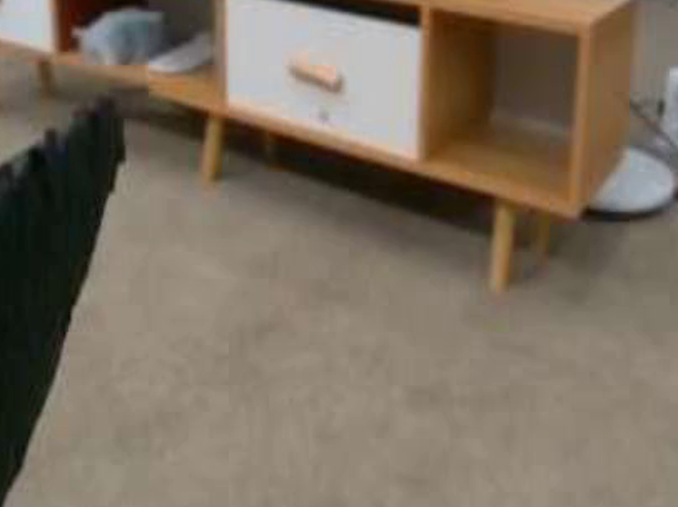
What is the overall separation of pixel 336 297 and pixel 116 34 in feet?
2.646

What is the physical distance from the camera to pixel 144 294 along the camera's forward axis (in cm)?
142.3

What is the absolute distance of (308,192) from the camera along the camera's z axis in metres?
1.786

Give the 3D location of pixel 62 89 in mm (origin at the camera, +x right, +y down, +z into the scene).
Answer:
(-770, -350, 2306)

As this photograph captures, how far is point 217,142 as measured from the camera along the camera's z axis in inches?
71.18

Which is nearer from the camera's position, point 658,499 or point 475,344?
point 658,499

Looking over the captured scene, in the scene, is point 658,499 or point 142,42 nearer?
point 658,499

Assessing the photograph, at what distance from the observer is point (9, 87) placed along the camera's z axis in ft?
7.637

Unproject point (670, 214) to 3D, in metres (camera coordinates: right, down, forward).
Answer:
(0.718, -0.064, 1.722)

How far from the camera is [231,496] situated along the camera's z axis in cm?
103.6

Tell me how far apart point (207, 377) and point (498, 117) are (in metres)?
0.757

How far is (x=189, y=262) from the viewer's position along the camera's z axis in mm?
1524

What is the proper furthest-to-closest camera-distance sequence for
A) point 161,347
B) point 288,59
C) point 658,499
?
point 288,59 > point 161,347 > point 658,499

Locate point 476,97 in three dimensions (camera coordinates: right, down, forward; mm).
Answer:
(275, -234, 1592)

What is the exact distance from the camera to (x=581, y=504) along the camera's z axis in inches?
40.25

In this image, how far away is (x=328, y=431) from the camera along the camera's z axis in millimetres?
1142

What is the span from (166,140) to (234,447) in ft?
3.366

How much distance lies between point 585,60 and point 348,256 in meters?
0.528

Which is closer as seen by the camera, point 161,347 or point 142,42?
point 161,347

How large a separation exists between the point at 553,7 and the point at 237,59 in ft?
2.181

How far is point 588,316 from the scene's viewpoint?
1387 mm

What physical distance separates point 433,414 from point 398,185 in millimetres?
719

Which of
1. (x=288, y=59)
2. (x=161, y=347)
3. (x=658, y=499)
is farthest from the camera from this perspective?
(x=288, y=59)
